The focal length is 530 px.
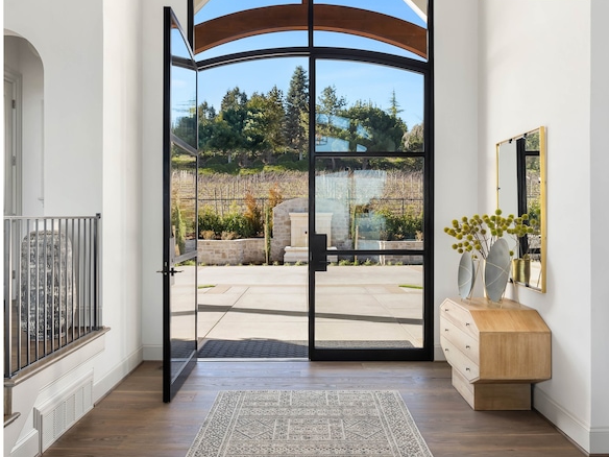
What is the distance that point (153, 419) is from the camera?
3253 millimetres

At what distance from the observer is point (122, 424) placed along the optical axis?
126 inches

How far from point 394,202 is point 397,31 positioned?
155 cm

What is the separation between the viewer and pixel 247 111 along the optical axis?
11.0 meters

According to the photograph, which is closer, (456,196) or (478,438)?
(478,438)

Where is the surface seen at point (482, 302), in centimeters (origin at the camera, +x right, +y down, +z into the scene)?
(126, 52, 373)

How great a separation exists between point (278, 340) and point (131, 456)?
2910mm

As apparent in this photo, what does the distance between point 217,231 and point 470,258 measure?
8.51 meters

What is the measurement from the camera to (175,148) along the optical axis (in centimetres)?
392

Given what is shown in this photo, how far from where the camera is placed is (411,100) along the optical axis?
188 inches

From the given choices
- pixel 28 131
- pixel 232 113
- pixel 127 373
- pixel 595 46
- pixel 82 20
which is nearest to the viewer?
pixel 595 46

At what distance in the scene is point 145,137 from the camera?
459cm

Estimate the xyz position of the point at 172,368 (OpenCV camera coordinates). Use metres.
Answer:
(-0.92, 0.98, 3.70)

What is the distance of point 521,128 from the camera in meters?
3.67

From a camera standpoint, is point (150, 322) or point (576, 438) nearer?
point (576, 438)

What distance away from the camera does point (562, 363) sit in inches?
121

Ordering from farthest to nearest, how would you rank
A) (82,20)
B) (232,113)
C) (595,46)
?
(232,113)
(82,20)
(595,46)

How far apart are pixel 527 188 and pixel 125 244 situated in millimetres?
2978

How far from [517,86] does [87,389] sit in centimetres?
356

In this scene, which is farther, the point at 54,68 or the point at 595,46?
the point at 54,68

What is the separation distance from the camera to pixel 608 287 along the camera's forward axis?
9.01 ft

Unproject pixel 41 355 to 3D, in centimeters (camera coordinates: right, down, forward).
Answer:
(-141, 68, 285)

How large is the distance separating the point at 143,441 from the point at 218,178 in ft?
29.6
